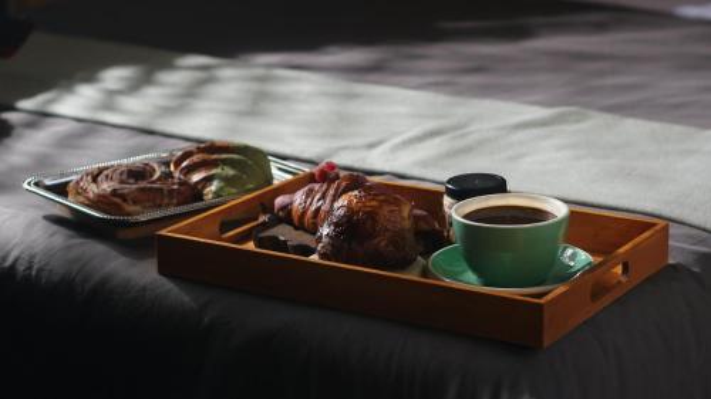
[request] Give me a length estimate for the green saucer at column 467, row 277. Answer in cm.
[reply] 15
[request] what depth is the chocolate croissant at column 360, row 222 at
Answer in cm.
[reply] 184
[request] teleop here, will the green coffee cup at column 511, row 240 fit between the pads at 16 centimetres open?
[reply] yes
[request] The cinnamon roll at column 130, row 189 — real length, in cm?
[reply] 13
